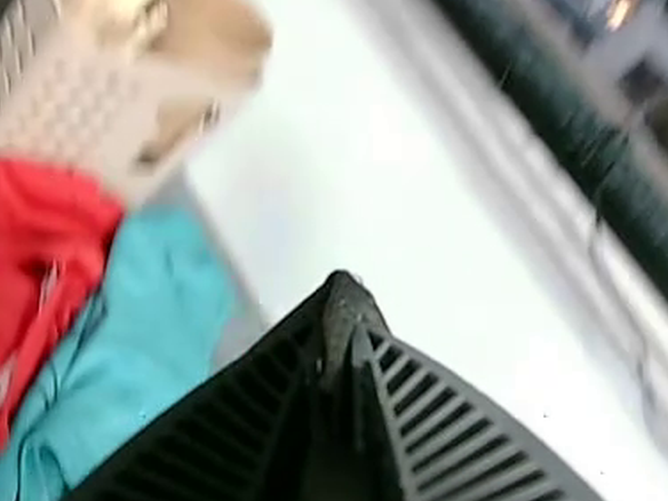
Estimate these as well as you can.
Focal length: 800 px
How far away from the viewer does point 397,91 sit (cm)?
Depth: 56.5 cm.
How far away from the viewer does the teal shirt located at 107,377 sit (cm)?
Depth: 45.5 cm.
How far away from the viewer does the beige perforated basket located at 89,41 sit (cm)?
Depth: 42.1 cm.
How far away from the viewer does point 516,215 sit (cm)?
Depth: 51.8 cm.
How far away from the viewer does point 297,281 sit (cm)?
Depth: 62.3 cm.
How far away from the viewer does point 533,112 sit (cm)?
Depth: 52.8 cm.
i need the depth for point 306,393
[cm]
Somewhere near 11.6 cm.
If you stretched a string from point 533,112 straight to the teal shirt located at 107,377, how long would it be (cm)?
Around 31.4 cm, point to point.
